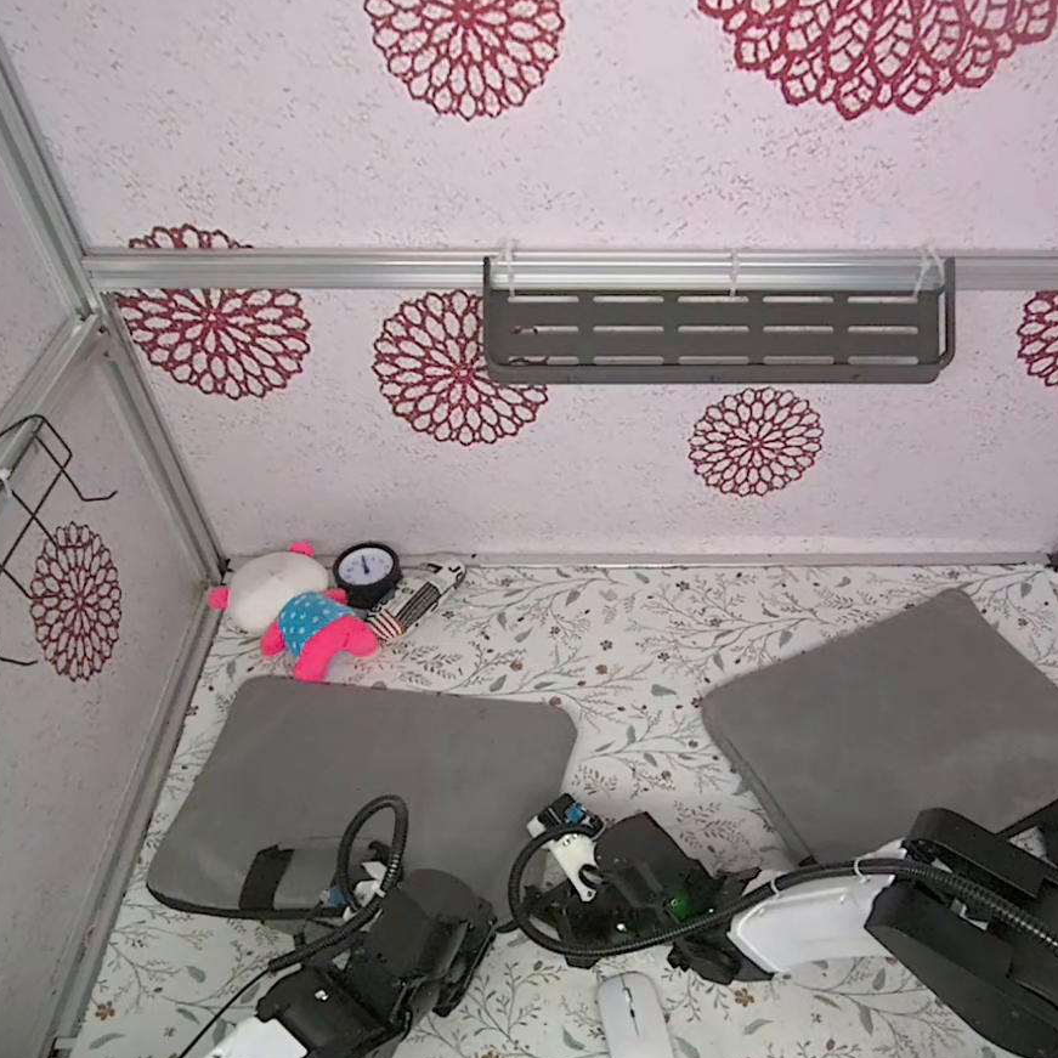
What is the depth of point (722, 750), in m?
1.034
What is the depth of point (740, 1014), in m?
0.859
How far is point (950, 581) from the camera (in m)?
1.221
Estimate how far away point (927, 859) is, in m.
0.564
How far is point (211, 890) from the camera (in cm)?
88.8
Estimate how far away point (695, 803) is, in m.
1.001
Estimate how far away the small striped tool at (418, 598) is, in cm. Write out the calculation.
Edge pixels: (373, 633), (462, 564)
Physical span ~ 14.8 cm
Apparent span = sqrt((462 - 373)**2 + (633 - 564)**2) = 113 px
Focal length ~ 900 px
Depth = focal length * physical span / apparent span = 900 * 14.8 / 113 = 117.9 cm
